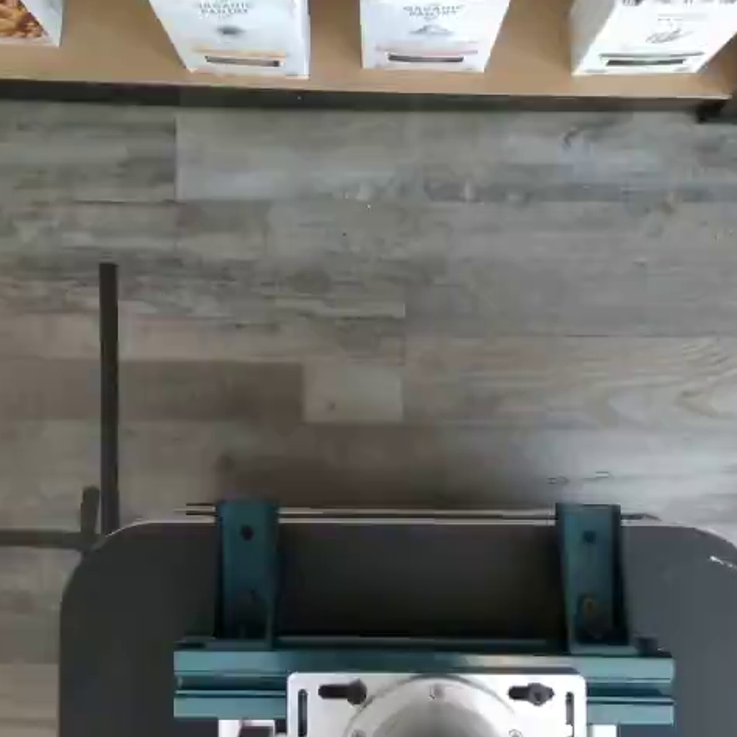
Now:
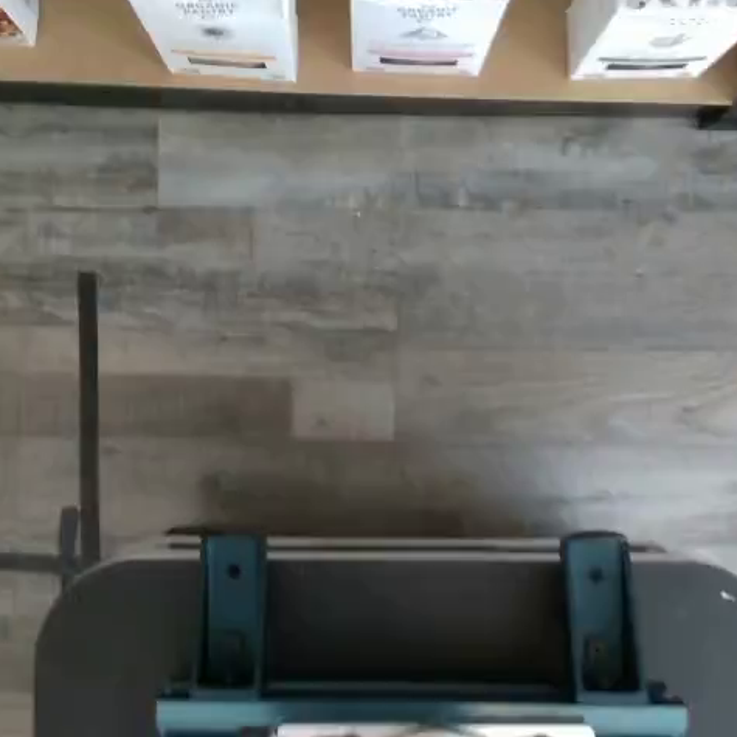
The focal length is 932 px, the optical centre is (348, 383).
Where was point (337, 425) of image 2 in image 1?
[347, 409]
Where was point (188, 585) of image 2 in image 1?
[203, 546]
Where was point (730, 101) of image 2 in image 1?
[728, 95]
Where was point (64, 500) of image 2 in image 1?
[86, 480]
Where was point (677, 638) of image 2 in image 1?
[668, 599]
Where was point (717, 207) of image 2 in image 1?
[716, 198]
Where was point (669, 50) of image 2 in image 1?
[667, 45]
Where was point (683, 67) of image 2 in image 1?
[681, 62]
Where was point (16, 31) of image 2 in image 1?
[41, 32]
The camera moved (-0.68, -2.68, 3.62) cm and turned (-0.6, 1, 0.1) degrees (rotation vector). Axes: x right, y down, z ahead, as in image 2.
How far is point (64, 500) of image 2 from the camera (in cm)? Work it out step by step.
In image 1: (86, 480)
Lens distortion: small
With the camera's turn undone = (86, 480) rotated by (0.6, -1, -0.1) degrees = (69, 471)
Disparity in y = 471 - 500 = -29 px
Pixels from centre = 471 - 383 = 88 px
Depth = (focal length * move down - pixels from centre * move ahead) / disparity = (932 * (-2.68) - 88 * 3.62) / (-29) = (-2497.76 - 318.56) / (-29) = -2816.32 / (-29) = 97.1 cm
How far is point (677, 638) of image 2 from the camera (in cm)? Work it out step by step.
In image 1: (668, 599)
Lens distortion: small
With the camera's turn undone = (668, 599) rotated by (0.6, -1, -0.1) degrees = (650, 587)
Disparity in y = 587 - 638 = -51 px
Pixels from centre = 587 - 383 = 204 px
Depth = (focal length * move down - pixels from centre * move ahead) / disparity = (932 * (-2.68) - 204 * 3.62) / (-51) = (-2497.76 - 738.48) / (-51) = -3236.24 / (-51) = 63.5 cm
